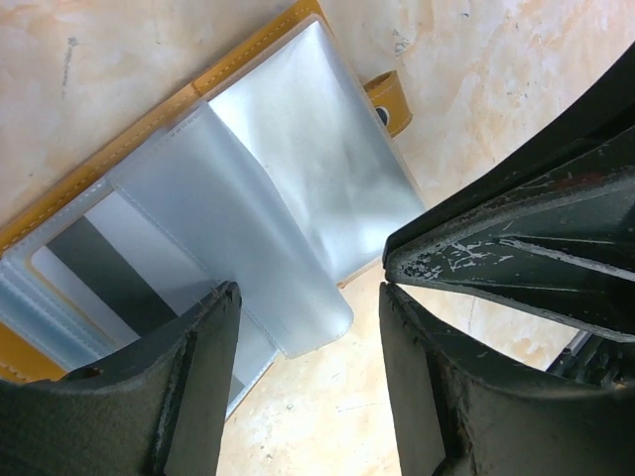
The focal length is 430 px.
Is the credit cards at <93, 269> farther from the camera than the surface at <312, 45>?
nope
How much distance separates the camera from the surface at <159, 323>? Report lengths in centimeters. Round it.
14
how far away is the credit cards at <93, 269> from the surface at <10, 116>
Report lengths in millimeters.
48
